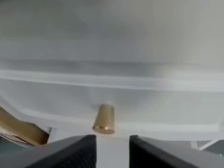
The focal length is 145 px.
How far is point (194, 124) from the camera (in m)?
0.147
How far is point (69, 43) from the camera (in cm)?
7.8
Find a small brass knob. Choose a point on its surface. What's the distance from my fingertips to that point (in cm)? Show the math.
Where the fingertips would meet: at (103, 135), depth ≈ 10.7 cm
Small brass knob: at (104, 117), depth ≈ 13.1 cm
Forward = object depth - fingertip depth = 13.1 - 10.7 = 2.4 cm
Right of the fingertips ≈ 0.0 cm
Down from the fingertips ≈ -0.6 cm
Distance = √(forward² + right² + down²) = √(2.4² + 0.0² + (-0.6)²) = 2.5 cm
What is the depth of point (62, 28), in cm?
7.0
